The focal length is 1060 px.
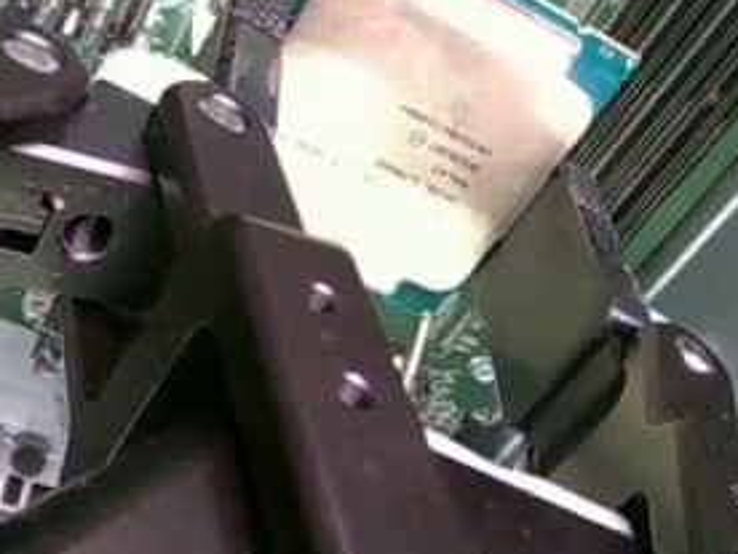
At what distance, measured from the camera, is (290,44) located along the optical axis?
13.8 centimetres

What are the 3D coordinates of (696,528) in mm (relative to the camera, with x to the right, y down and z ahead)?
(27, 21, 91)

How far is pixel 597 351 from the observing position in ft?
0.425

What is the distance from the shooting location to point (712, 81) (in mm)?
230

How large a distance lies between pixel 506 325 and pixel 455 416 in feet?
0.488

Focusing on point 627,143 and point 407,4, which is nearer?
point 407,4

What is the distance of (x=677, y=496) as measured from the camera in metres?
0.096

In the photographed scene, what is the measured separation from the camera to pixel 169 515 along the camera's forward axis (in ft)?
0.226

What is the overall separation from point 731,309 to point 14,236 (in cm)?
17.5

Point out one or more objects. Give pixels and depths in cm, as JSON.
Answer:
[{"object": "cpu", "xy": [447, 121], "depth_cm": 14.6}]

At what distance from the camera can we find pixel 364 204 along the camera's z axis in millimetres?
151

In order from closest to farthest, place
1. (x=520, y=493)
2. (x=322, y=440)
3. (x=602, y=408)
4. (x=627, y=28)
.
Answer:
(x=322, y=440)
(x=520, y=493)
(x=602, y=408)
(x=627, y=28)

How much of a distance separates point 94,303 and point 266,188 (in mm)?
23

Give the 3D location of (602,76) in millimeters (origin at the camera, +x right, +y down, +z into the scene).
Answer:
(33, -29, 151)

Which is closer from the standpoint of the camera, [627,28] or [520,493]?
[520,493]

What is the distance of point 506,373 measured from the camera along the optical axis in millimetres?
145

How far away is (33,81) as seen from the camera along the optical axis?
98 millimetres

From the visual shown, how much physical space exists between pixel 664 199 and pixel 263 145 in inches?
6.43
